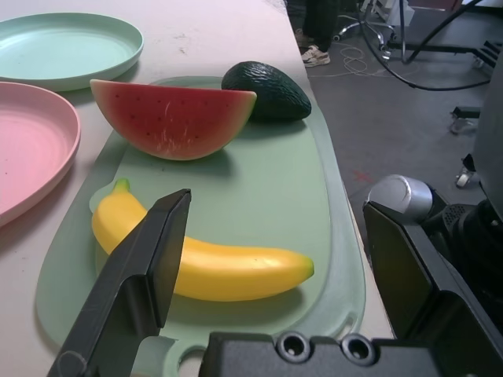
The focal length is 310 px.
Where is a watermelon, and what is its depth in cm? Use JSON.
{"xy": [170, 122], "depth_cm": 25.8}
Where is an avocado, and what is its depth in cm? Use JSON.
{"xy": [281, 101], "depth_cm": 32.1}
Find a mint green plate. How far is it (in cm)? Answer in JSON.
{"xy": [53, 51], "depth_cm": 40.7}
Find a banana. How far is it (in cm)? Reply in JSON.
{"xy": [215, 272], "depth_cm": 18.6}
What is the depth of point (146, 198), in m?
0.26
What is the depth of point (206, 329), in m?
0.19
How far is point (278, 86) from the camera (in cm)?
32.0
